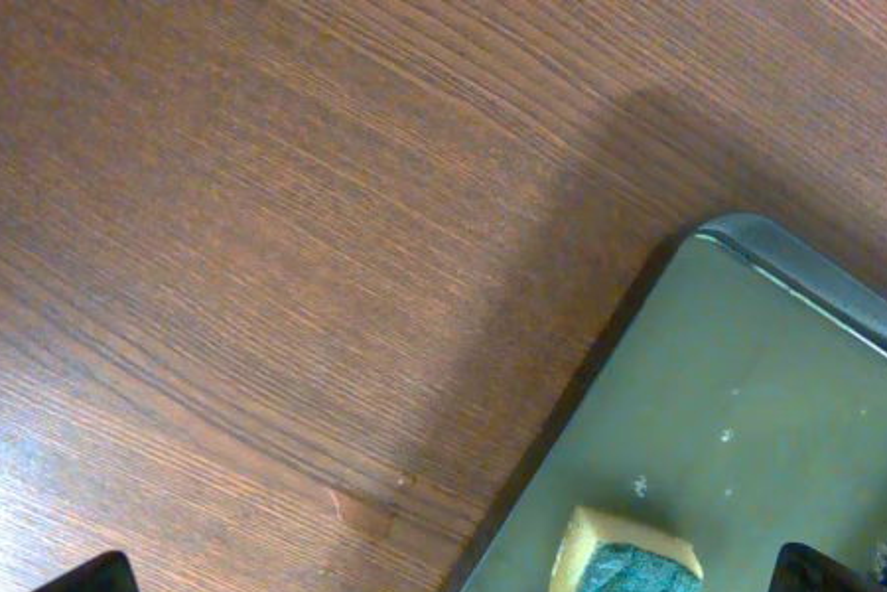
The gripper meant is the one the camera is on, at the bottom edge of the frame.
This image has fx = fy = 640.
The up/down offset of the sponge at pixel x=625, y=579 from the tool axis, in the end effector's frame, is 119 millimetres down.
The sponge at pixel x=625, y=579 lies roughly 181 millimetres from the fingertips.
